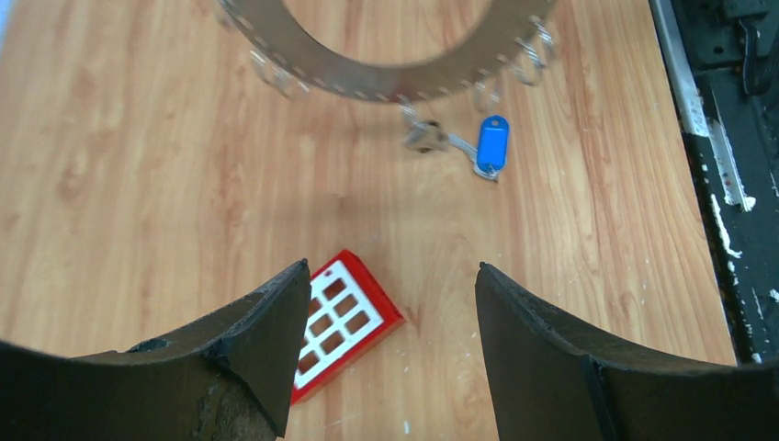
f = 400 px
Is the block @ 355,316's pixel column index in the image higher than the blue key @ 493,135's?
no

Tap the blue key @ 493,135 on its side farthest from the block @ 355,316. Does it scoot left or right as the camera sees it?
left

